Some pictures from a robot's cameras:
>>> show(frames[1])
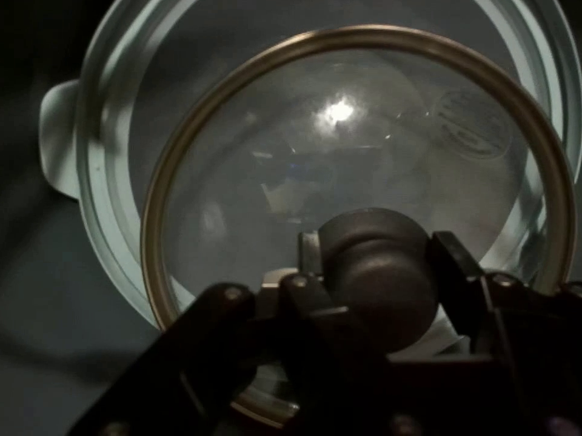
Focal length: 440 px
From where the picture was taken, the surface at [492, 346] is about 0.11 m away.
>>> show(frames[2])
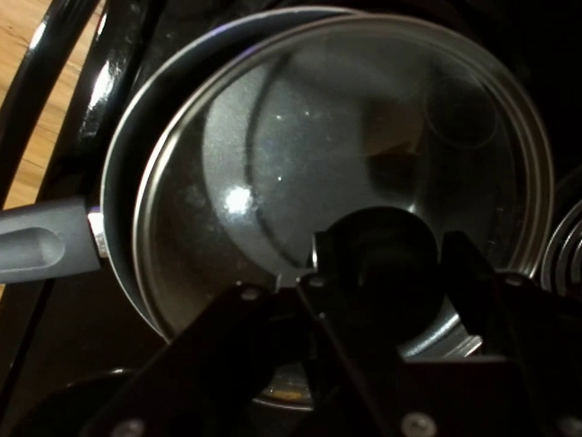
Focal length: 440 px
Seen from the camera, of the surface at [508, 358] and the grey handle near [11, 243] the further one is the grey handle near [11, 243].
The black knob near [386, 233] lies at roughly 0.16 m from the camera.
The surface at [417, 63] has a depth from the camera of 0.17 m.
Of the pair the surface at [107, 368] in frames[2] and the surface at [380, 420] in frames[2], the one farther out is the surface at [107, 368] in frames[2].
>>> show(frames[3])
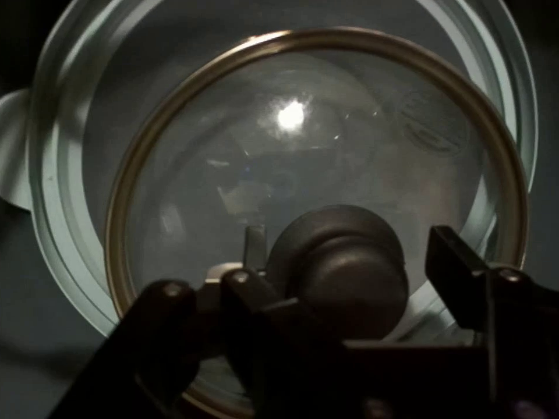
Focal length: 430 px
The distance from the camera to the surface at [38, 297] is 0.19 m.
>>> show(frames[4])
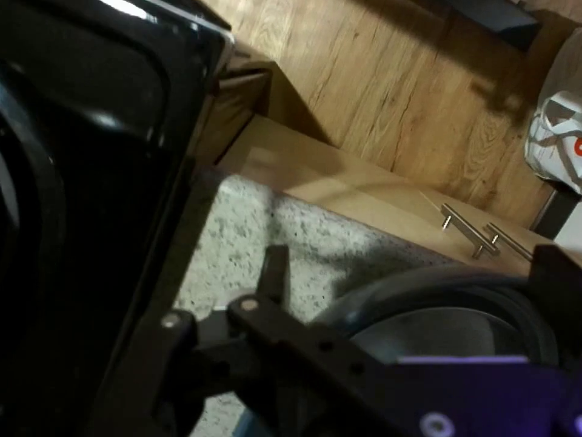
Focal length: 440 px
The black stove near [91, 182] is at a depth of 0.29 m.
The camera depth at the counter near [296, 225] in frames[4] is 0.36 m.
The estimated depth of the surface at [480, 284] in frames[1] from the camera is 0.13 m.
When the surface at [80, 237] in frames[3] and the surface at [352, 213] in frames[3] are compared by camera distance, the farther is the surface at [80, 237] in frames[3].
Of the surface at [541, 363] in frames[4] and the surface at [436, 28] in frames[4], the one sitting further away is the surface at [436, 28] in frames[4].
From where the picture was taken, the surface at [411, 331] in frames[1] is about 0.15 m away.
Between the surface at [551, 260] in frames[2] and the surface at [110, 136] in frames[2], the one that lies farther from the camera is the surface at [551, 260] in frames[2].
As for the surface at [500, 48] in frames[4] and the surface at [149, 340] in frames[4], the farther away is the surface at [500, 48] in frames[4].
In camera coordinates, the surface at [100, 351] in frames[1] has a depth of 0.22 m.
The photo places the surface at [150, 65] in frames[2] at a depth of 0.27 m.
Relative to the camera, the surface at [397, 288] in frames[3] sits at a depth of 0.14 m.
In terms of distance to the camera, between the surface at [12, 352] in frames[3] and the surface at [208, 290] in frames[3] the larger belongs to the surface at [12, 352] in frames[3].
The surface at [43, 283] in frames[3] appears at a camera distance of 0.19 m.
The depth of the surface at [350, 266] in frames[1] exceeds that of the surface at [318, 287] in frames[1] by 0.02 m.
